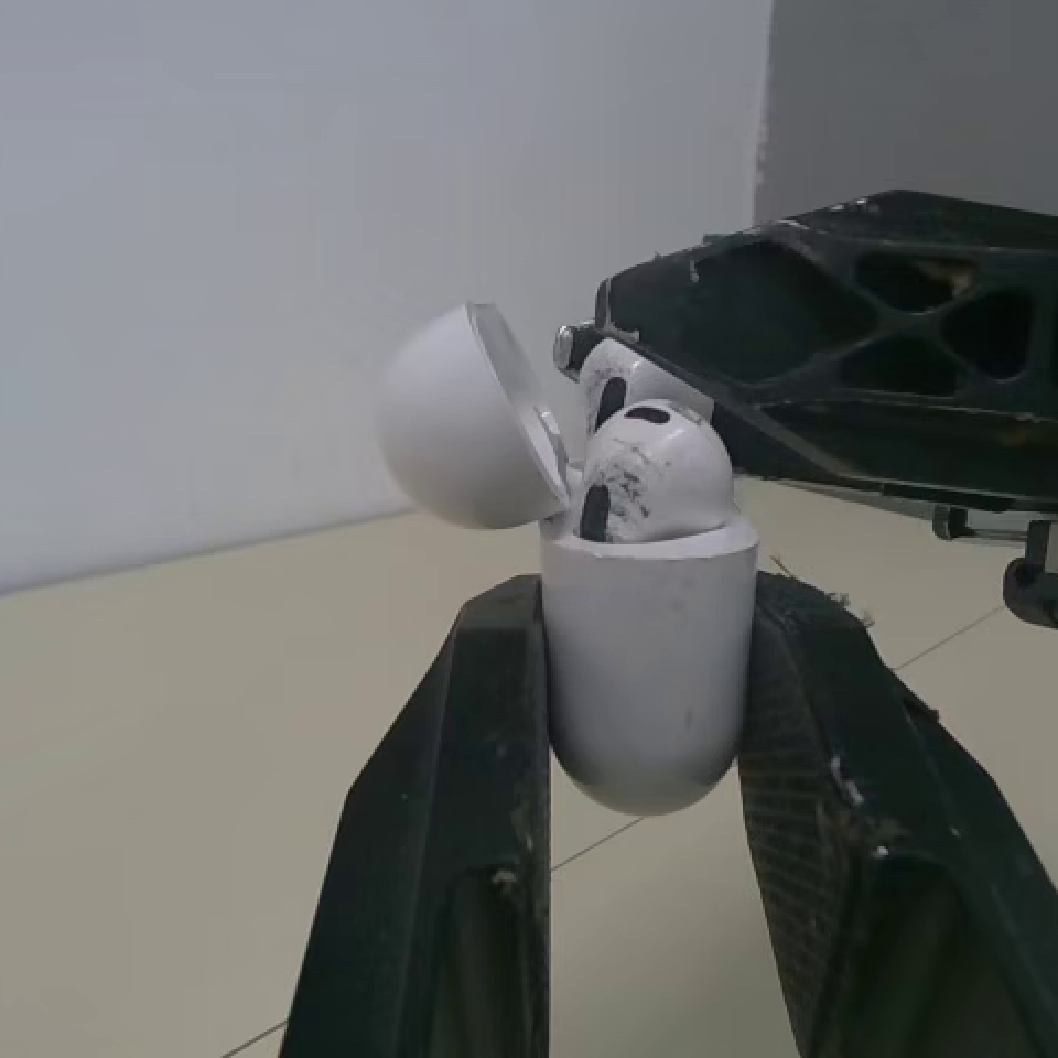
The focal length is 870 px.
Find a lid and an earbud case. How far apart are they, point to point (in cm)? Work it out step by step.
Lid: pixel (463, 419), depth ~ 7.6 cm
Earbud case: pixel (646, 686), depth ~ 7.7 cm
Difference in the image plane ~ 2.9 cm
Depth difference = 7.7 - 7.6 = 0.1 cm
Distance = sqrt(difference in the image plane**2 + depth difference**2) = sqrt(2.9**2 + 0.1**2) = 2.9 cm
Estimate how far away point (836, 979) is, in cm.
6.3
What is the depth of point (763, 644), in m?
0.08
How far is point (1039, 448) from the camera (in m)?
0.07
